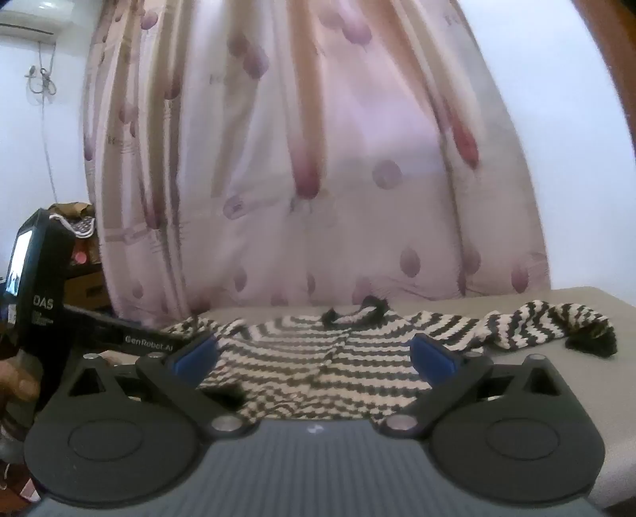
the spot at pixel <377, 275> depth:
762 mm.
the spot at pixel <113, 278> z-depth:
1008 mm.
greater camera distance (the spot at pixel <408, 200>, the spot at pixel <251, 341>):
The spot at pixel <408, 200>.
